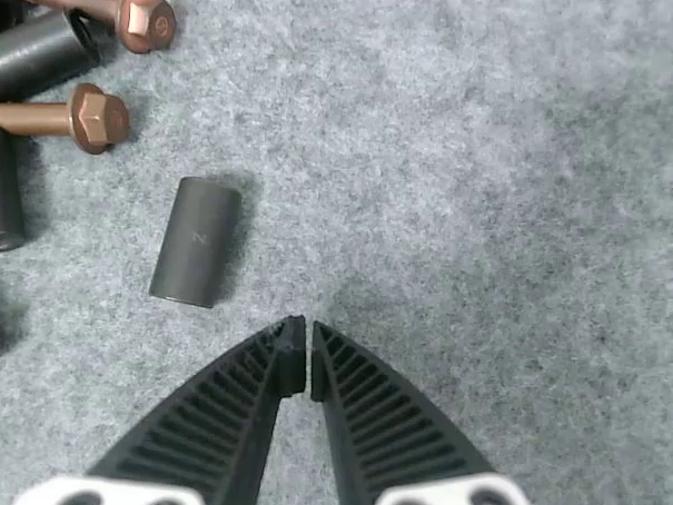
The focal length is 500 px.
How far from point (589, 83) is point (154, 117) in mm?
136

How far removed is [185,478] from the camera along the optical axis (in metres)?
0.08

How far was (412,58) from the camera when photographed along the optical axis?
0.16 m

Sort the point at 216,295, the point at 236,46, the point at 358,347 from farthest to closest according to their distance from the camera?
the point at 236,46
the point at 216,295
the point at 358,347

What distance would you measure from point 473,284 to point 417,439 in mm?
66

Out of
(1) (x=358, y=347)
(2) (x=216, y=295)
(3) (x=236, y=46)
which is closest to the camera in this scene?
(1) (x=358, y=347)

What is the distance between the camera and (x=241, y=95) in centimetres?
15.9

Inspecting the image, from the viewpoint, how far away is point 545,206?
149mm

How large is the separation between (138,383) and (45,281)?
0.04 meters

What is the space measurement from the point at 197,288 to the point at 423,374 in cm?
6.7

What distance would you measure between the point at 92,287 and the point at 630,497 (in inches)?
6.40

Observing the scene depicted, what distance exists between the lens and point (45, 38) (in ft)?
0.49

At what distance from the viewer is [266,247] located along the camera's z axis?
0.15 meters

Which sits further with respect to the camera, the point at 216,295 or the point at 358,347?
the point at 216,295

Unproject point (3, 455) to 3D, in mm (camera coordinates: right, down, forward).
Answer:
(-95, 58, 144)

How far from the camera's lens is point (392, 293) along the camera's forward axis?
0.15 metres

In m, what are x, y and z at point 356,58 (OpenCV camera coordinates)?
(0.006, -0.062, 0.159)

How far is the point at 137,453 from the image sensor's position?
0.09m

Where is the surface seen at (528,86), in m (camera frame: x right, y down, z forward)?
(0.060, -0.051, 0.155)

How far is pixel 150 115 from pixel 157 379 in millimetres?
82

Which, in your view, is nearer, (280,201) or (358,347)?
(358,347)

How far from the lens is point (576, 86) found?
0.15 metres
